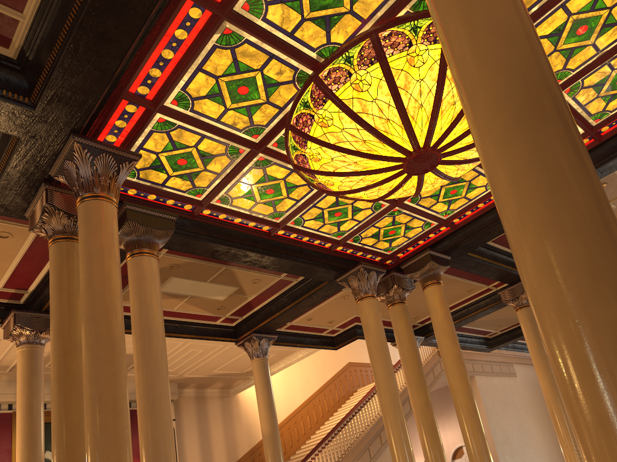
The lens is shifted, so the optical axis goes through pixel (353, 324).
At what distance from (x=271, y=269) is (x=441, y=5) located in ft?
21.1

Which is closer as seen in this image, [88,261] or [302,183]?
[88,261]

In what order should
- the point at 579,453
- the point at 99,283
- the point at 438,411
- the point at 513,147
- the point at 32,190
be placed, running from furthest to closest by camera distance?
1. the point at 438,411
2. the point at 579,453
3. the point at 32,190
4. the point at 99,283
5. the point at 513,147

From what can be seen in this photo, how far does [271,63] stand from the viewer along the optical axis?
16.4 ft

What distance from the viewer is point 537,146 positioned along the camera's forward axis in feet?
5.81

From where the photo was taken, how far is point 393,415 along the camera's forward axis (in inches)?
324

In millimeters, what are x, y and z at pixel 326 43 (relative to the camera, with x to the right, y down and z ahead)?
(-257, -2638, 4908)

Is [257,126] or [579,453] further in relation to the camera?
[579,453]

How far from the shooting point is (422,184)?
6.59 meters

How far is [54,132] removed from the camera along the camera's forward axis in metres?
4.85

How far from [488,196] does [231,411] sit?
35.4 ft

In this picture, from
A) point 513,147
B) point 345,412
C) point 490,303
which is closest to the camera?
point 513,147

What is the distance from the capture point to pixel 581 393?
5.19ft

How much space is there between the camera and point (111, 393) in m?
4.38

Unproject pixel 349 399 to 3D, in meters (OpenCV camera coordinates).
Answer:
(0.02, 2.82, 19.53)

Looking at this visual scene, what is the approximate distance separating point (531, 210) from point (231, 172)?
17.2ft

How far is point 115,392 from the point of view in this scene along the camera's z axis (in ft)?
14.5

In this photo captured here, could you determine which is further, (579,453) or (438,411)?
(438,411)

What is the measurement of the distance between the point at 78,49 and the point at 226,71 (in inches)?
51.6

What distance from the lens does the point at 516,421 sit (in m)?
20.4

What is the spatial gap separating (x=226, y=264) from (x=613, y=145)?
6.03 metres

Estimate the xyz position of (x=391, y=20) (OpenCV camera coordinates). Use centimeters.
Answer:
(34, -277, 476)

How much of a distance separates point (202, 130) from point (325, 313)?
20.8 ft
